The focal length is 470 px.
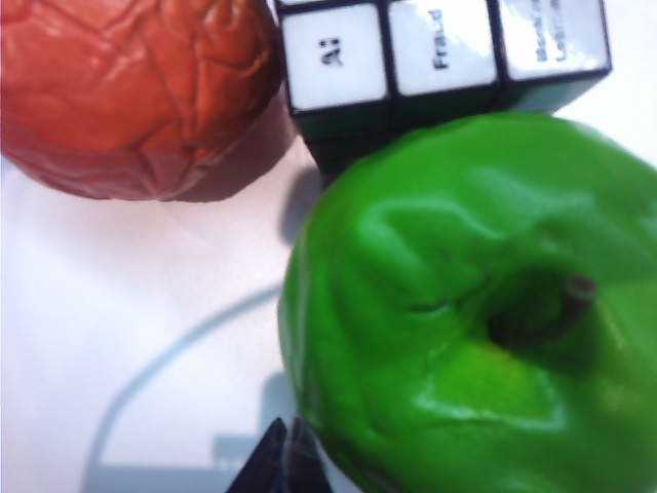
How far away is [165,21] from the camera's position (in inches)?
3.04

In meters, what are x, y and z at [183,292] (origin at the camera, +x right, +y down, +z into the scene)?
(-0.046, 0.014, 0.141)

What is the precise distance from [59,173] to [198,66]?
3.5 centimetres

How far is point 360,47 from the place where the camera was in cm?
8.2

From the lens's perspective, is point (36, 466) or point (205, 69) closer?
point (205, 69)

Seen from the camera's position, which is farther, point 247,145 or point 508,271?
point 247,145

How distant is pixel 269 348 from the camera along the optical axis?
0.458ft

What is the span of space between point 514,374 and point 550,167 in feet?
0.104

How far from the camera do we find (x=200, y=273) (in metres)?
0.141

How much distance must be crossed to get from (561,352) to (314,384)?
38 mm

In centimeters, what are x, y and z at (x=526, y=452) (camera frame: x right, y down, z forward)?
(2.8, 3.0, 6.8)

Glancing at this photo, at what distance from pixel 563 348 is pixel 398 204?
32 mm

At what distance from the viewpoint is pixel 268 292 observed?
0.458ft

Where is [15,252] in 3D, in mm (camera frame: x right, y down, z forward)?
(-98, 2, 143)

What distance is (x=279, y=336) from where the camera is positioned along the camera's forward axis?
0.324 feet

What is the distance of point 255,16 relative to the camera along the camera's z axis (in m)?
0.091

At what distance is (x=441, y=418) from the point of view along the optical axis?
0.069 metres

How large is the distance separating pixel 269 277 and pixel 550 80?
0.090 m

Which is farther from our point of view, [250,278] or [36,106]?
[250,278]

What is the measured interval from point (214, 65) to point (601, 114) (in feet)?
0.368

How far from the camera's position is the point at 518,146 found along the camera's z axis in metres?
0.073
